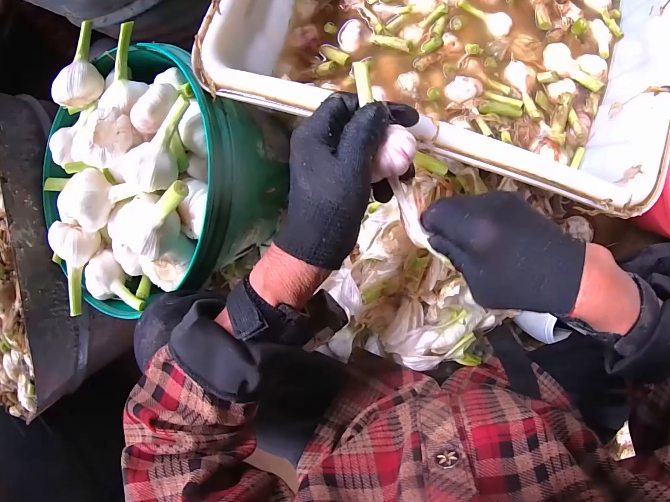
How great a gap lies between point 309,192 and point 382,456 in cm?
19.2

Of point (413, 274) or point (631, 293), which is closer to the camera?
point (631, 293)

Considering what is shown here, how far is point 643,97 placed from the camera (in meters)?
0.25

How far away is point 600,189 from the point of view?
25.8 centimetres

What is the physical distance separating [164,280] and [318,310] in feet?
0.66

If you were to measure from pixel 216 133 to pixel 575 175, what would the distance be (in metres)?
0.34

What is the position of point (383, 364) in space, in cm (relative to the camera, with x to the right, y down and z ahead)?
(5.3, 13.5, 41.0)

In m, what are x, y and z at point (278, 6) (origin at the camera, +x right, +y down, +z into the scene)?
(-0.088, -0.295, 0.368)

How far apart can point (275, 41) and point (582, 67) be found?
41.3cm

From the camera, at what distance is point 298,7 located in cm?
40.8

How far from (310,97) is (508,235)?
0.676ft

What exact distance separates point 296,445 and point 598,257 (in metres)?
0.34

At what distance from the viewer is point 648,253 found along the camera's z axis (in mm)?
290

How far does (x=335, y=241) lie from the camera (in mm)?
224

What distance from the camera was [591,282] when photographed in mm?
183

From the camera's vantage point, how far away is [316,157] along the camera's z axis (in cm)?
21.5

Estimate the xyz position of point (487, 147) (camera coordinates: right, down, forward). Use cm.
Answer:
(12.5, -8.7, 27.2)

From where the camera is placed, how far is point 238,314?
231mm

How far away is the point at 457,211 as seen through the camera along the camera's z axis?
8.60 inches
